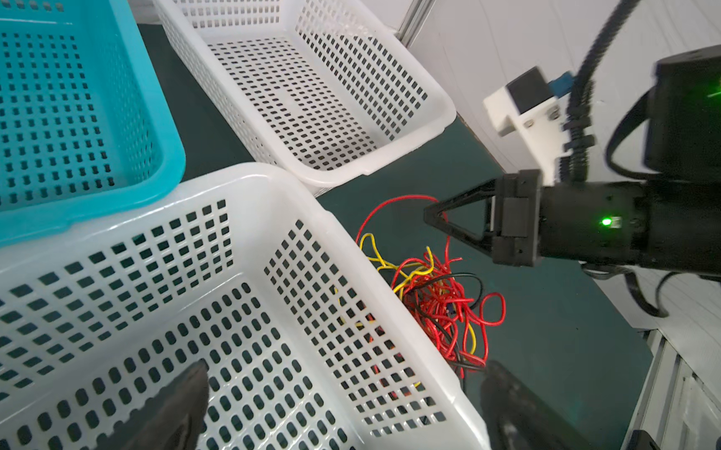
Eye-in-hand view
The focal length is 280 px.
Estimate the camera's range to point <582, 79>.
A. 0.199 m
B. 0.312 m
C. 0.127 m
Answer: A
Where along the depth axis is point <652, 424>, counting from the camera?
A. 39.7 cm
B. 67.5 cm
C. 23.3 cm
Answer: A
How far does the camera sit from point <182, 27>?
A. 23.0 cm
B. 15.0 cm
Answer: A
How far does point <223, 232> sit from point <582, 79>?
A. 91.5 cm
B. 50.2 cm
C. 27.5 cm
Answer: C
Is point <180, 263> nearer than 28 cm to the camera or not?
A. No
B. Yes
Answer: B
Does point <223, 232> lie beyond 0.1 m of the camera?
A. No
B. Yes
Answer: B
